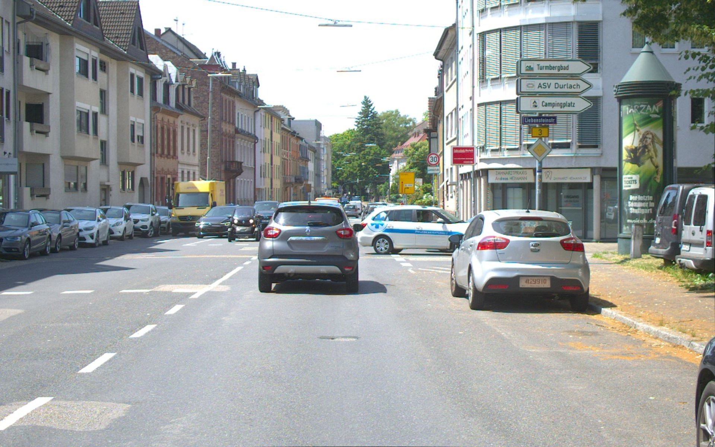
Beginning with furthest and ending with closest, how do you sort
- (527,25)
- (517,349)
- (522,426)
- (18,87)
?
(18,87) > (527,25) > (517,349) > (522,426)

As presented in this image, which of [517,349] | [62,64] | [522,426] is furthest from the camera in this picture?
[62,64]

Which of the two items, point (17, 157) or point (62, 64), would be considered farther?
point (62, 64)

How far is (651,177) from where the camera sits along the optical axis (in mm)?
32111

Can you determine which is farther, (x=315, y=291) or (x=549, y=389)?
(x=315, y=291)

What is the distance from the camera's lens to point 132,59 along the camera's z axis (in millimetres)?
72055

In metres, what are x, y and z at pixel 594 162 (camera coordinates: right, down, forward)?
(8.84, -2.06, 47.17)

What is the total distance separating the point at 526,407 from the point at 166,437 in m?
2.90

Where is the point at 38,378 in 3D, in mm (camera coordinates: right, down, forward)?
(-2784, 1389, 11206)

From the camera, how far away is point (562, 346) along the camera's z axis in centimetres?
1405

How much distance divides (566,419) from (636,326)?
7631 mm

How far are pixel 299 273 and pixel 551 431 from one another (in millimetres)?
12693

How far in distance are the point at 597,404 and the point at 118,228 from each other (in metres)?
41.2

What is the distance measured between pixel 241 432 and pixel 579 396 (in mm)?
3242

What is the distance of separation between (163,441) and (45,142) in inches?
1911

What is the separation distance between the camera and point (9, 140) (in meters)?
50.3

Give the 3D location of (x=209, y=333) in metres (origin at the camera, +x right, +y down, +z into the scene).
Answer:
(-1.74, 1.36, 15.30)

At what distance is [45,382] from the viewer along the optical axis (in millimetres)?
10958

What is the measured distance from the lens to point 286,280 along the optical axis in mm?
21856

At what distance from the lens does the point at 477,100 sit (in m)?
58.6

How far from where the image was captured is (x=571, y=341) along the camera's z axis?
575 inches

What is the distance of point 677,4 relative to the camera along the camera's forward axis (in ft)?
65.5

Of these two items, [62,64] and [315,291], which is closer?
[315,291]
